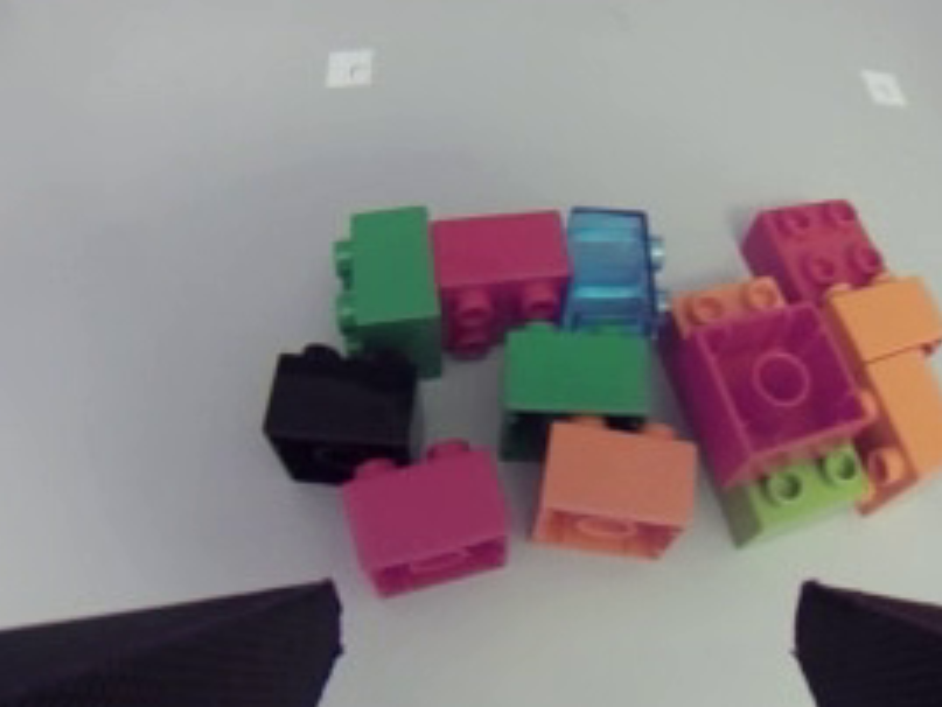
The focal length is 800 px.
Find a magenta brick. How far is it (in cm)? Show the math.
Pixel: (425, 509)
Opposite edges: (355, 536), (497, 497)
Apparent span = √((497 - 355)² + (536 - 497)²) = 147 px
Physical span ≈ 2.9 cm
Depth = focal length × physical span / apparent span = 800 × 2.9 / 147 = 15.8 cm
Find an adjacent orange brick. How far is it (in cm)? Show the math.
Pixel: (621, 474)
Opposite edges: (543, 474), (691, 499)
Apparent span = √((691 - 543)² + (499 - 474)²) = 150 px
Physical span ≈ 3.1 cm
Depth = focal length × physical span / apparent span = 800 × 3.1 / 150 = 16.5 cm
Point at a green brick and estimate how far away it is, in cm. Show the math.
Pixel: (386, 281)
Opposite edges: (339, 297), (434, 291)
Apparent span = √((434 - 339)² + (297 - 291)²) = 95 px
Physical span ≈ 2.2 cm
Depth = focal length × physical span / apparent span = 800 × 2.2 / 95 = 18.5 cm
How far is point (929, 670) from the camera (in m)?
0.070
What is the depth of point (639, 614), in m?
0.184
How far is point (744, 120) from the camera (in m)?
0.258
